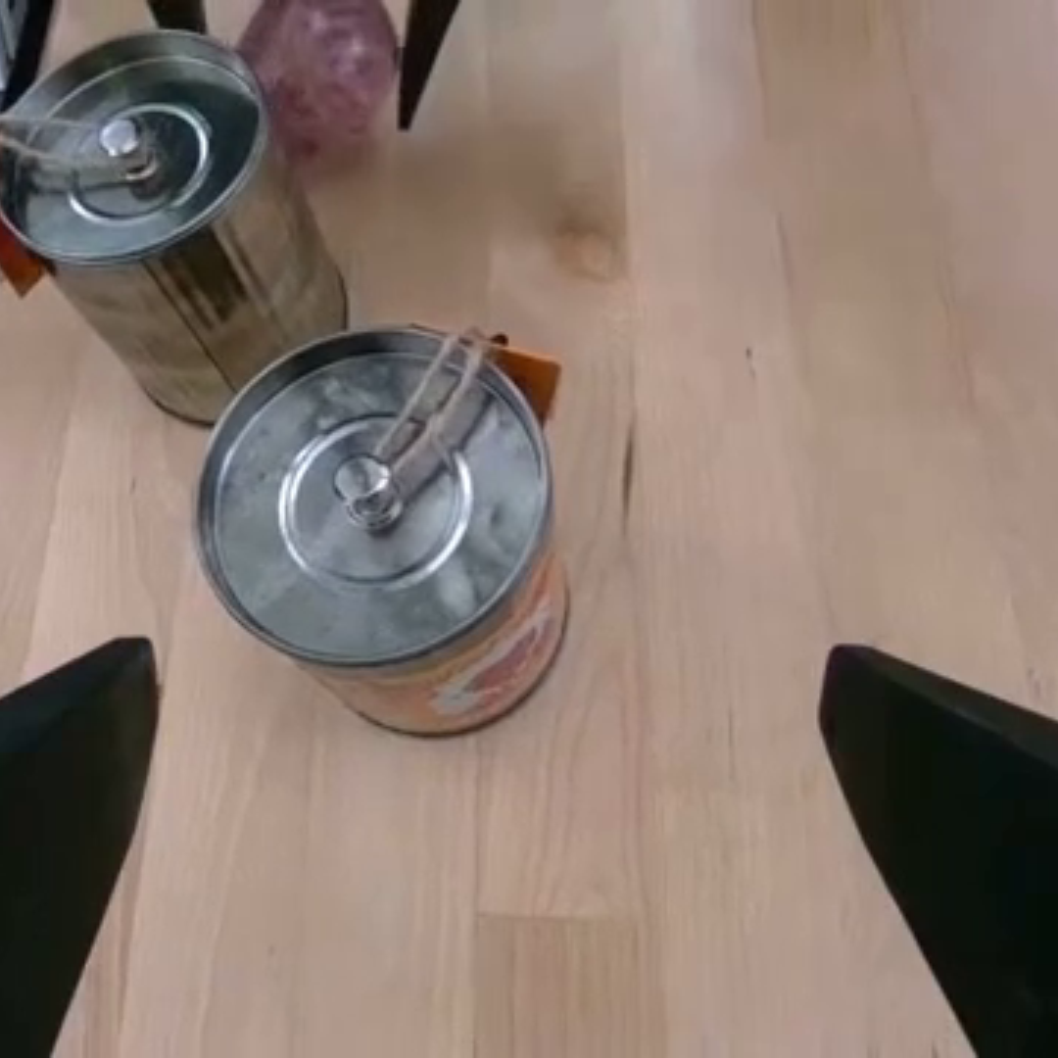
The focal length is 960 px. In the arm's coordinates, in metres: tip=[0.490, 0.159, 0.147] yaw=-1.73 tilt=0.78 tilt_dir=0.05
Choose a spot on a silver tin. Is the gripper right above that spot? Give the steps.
Silver tin: at (183, 251)
Going straight down, the gripper lands at: (571, 823)
Gap right in the picture ≈ -0.082 m
Gap up in the picture ≈ 0.128 m
Picture right, in the arm's axes = (cos(yaw), sin(yaw)) = (cos(-1.73), sin(-1.73)) = (-0.159, -0.987)
Picture up, in the arm's axes = (-sin(yaw), cos(yaw)) = (0.987, -0.159)
Move = gap right × picture right + gap up × picture up = -0.082 × (-0.159, -0.987) + 0.128 × (0.987, -0.159) = (0.139, 0.061) m
Target = tip + move = (0.490, 0.159) + (0.139, 0.061) = (0.629, 0.220) m
Length of the move = √(0.139² + 0.061²) = 0.152 m
Lined up (within 0.02 m)? 0.152 ≥ 0.02, so no
